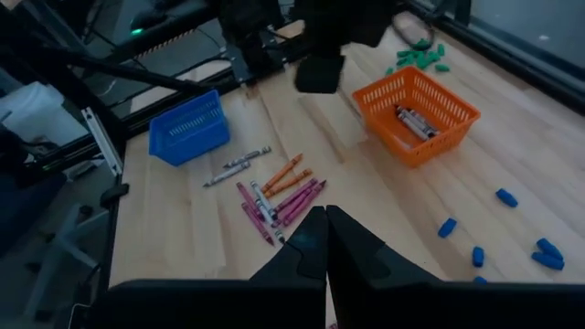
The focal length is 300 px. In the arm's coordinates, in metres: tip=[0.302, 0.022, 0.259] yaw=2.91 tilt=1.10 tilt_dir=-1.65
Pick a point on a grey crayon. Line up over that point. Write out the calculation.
Grey crayon: at (244, 165)
Spot straight below the gripper: below the picture
Gap right in the picture ≈ -0.183 m
Gap up in the picture ≈ 0.286 m
Picture right, in the arm's axes = (cos(yaw), sin(yaw)) = (cos(2.91), sin(2.91)) = (-0.973, 0.230)
Picture up, in the arm's axes = (-sin(yaw), cos(yaw)) = (-0.230, -0.973)
Move = gap right · picture right + gap up · picture up = -0.183 · (-0.973, 0.230) + 0.286 · (-0.230, -0.973) = (0.112, -0.320) m
Goal = tip + move = (0.302, 0.022) + (0.112, -0.320) = (0.414, -0.298) m
Length of the move = √(0.112² + (-0.320)²) = 0.339 m
Lined up to begin with (within 0.02 m)? 0.339 ≥ 0.02, so no
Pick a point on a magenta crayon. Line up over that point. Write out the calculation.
Magenta crayon: at (313, 182)
Spot straight below the gripper: below the picture
Gap right in the picture ≈ -0.062 m
Gap up in the picture ≈ 0.222 m
Picture right, in the arm's axes = (cos(yaw), sin(yaw)) = (cos(2.91), sin(2.91)) = (-0.973, 0.230)
Picture up, in the arm's axes = (-sin(yaw), cos(yaw)) = (-0.230, -0.973)
Move = gap right · picture right + gap up · picture up = -0.062 · (-0.973, 0.230) + 0.222 · (-0.230, -0.973) = (0.009, -0.230) m
Goal = tip + move = (0.302, 0.022) + (0.009, -0.230) = (0.311, -0.208) m
Length of the move = √(0.009² + (-0.230)²) = 0.230 m
Lined up to begin with (within 0.02 m)? 0.230 ≥ 0.02, so no
